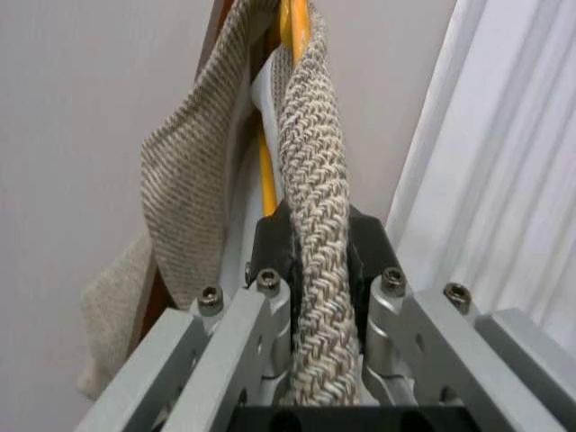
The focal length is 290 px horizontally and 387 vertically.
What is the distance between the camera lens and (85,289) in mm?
452

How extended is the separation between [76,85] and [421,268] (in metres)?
0.579

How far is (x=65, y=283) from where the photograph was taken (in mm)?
439

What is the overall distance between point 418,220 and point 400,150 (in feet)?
0.382

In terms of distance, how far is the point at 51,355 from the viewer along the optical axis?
1.480 feet

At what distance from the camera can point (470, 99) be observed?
48.7cm

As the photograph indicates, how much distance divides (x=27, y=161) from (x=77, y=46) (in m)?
0.136

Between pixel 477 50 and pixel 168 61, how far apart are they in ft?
1.589

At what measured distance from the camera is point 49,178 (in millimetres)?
408

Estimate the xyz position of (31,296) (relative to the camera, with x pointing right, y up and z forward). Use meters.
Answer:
(-0.374, -0.090, 0.426)

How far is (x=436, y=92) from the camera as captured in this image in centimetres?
50.8

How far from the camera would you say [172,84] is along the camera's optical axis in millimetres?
441

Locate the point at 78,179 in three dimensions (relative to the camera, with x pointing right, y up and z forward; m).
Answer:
(-0.300, 0.039, 0.421)

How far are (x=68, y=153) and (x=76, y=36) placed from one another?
119mm

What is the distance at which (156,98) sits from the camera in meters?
0.437

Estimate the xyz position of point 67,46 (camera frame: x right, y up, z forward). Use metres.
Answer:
(-0.291, 0.169, 0.386)

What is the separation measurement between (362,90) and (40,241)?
0.547m

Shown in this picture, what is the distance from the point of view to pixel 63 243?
0.429 m
